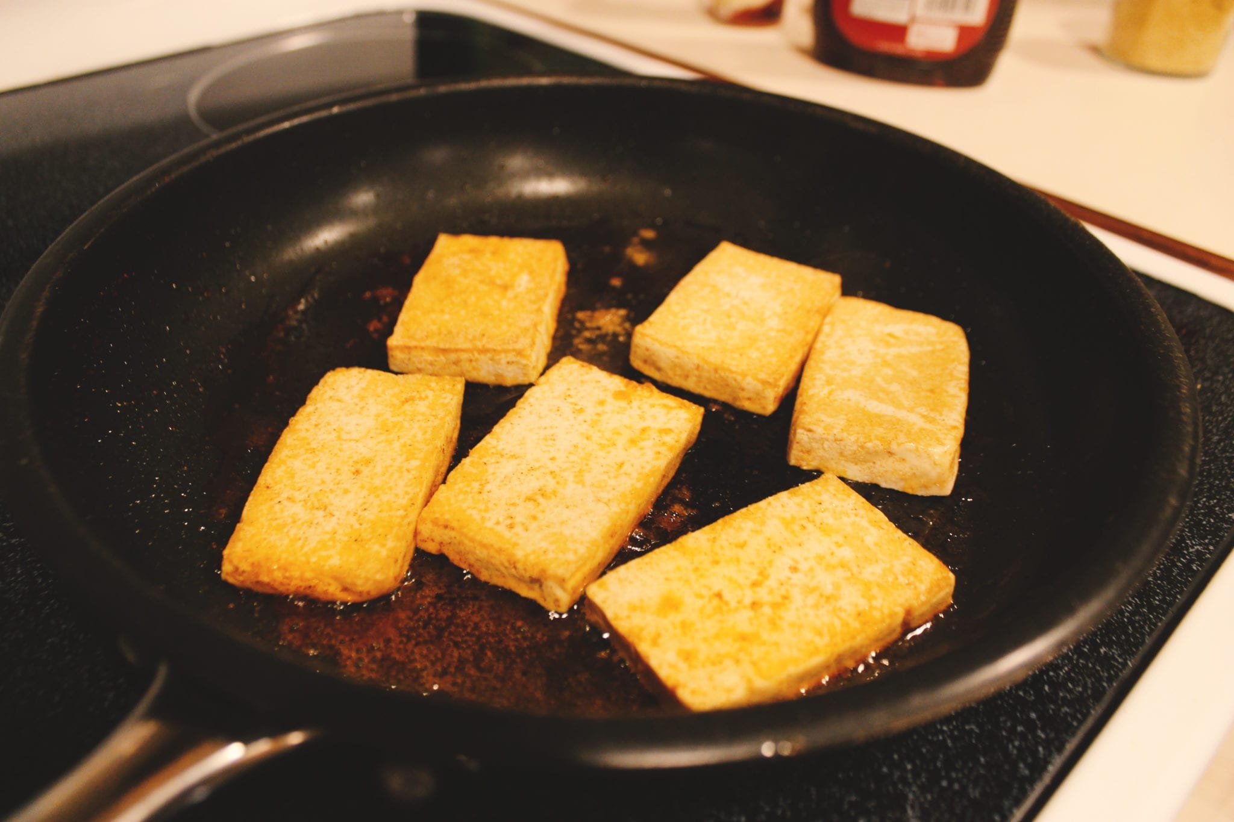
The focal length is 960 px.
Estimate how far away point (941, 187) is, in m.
0.302
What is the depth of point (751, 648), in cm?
19.9
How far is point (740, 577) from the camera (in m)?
0.212
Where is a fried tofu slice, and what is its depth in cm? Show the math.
Position in the image: (770, 598)
Endpoints: (607, 630), (936, 559)
Size in the image = √((936 − 607)² + (630 − 559)²) = 337 px
Actual size ≈ 7.3 cm
Depth = focal length × actual size ÷ size in the image = 960 × 7.3 ÷ 337 = 20.8 cm
